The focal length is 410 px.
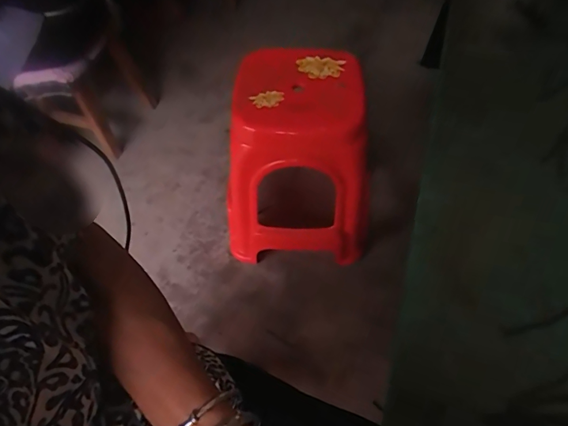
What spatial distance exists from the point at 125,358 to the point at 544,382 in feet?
1.33

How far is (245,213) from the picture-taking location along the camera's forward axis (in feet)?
3.40

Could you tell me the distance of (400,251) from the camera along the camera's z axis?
3.545 ft

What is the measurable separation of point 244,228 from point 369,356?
1.442 ft

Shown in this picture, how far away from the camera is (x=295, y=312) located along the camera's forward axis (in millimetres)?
1043

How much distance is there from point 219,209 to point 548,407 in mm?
975

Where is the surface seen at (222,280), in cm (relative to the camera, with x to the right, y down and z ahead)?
(-17.1, 18.5, 112.2)

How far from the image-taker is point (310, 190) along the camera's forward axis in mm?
1148

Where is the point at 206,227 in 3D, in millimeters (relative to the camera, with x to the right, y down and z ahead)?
(-233, 42, 1221)

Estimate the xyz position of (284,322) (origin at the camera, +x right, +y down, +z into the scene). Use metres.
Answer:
(0.002, 0.278, 1.036)

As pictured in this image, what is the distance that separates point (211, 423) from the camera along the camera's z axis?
0.27m

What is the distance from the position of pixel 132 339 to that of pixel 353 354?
29.10 inches

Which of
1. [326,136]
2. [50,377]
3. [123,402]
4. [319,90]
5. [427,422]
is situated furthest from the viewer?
[319,90]

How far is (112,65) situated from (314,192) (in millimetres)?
910

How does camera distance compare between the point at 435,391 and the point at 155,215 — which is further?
the point at 155,215

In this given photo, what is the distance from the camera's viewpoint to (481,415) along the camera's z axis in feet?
1.30

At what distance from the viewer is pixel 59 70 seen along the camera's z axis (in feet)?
3.66

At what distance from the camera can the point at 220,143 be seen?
1.43 m

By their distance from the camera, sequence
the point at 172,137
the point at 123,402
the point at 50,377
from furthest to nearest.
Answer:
the point at 172,137, the point at 123,402, the point at 50,377

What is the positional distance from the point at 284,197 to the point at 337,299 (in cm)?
35.3

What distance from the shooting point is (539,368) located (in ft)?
1.39

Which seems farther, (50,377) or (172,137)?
(172,137)

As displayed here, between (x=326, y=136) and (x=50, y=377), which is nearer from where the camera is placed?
(x=50, y=377)
